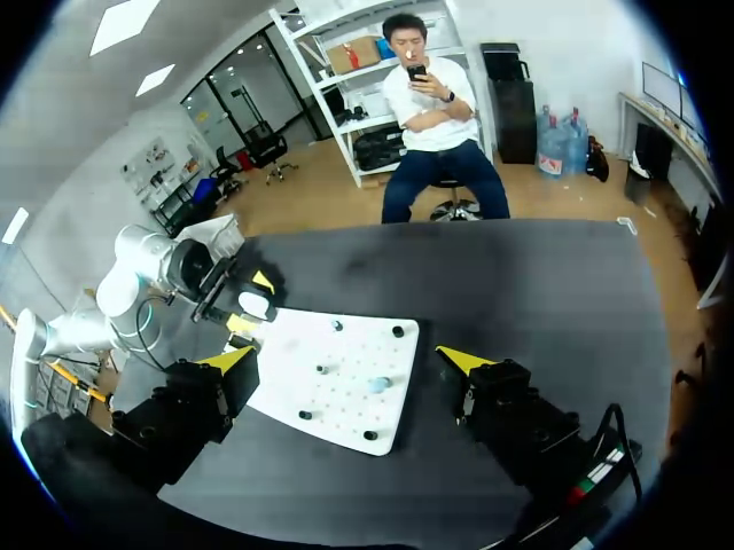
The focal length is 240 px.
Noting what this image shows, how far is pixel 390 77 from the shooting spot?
0.965 metres

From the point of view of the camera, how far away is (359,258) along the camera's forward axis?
15.43 inches

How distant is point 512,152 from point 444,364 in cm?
214.7

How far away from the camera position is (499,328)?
23.2 centimetres

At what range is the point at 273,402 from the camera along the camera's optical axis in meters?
0.265

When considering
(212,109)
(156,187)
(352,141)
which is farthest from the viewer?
(212,109)

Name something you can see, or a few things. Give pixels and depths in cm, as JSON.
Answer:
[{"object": "board", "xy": [332, 356], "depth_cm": 28.3}]

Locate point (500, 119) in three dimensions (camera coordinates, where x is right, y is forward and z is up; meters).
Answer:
(1.142, 1.371, 1.147)

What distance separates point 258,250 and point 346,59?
4.976 ft

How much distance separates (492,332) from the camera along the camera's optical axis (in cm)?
23.3

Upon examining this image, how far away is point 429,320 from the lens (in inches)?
10.85

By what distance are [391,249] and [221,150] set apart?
4.321m

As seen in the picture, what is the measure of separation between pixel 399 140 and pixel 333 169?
110.1cm

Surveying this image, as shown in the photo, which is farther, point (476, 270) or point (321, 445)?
point (476, 270)

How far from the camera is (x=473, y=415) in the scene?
63 millimetres

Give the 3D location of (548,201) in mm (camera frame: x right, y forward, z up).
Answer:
(1308, 1194, 443)

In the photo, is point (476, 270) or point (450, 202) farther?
point (450, 202)

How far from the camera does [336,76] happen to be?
132.6cm
